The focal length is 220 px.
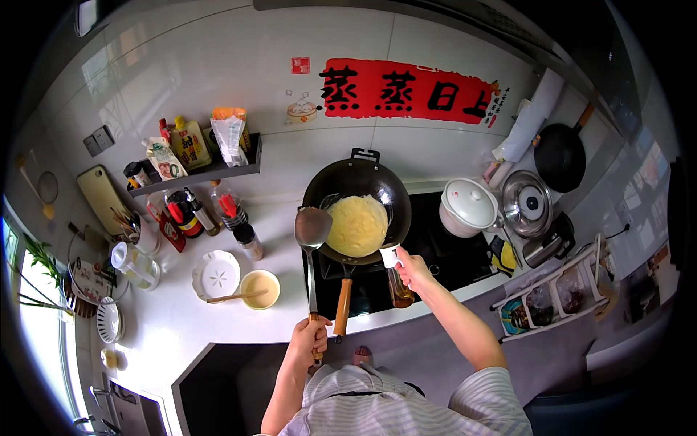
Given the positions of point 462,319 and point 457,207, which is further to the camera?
point 457,207

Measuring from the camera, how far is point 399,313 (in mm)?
673

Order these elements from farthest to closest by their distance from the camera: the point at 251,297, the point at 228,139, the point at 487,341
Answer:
the point at 251,297 → the point at 228,139 → the point at 487,341

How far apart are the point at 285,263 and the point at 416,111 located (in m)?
0.673

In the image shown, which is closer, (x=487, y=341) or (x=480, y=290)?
(x=487, y=341)

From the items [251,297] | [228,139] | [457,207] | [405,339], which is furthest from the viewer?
[405,339]

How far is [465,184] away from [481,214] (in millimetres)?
128

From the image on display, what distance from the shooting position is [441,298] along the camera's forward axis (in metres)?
0.403

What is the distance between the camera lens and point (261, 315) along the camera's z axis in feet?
2.004

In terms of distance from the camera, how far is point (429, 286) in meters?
0.426

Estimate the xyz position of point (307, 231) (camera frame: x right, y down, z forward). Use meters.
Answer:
(-0.081, 0.038, 0.491)

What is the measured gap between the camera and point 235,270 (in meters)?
0.699

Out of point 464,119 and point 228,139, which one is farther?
point 464,119

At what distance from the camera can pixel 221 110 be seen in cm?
46.1

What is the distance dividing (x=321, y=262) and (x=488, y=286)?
2.286ft

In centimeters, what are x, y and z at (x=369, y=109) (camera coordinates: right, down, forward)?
(7.7, -32.4, 63.2)

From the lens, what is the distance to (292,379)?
0.336 m

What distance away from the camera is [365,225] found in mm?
778

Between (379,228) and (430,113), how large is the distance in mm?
441

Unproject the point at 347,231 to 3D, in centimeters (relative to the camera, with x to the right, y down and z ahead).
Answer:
(1.2, 5.6, 75.7)

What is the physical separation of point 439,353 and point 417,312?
943 millimetres

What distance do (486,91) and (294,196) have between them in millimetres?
853

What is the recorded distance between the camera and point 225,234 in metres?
0.771
